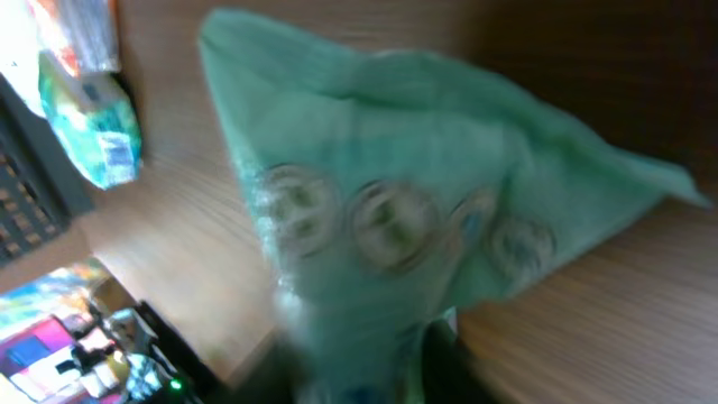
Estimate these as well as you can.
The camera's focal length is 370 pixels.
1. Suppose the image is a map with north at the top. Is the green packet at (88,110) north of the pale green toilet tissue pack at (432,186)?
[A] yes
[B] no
A
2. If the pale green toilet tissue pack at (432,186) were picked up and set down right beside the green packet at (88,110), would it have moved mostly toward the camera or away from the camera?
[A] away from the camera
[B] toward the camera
A
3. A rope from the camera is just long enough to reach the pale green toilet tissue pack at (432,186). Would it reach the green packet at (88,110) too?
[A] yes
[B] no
B
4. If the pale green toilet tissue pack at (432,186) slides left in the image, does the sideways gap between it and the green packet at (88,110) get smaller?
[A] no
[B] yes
B
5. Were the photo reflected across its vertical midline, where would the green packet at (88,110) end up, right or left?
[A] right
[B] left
A
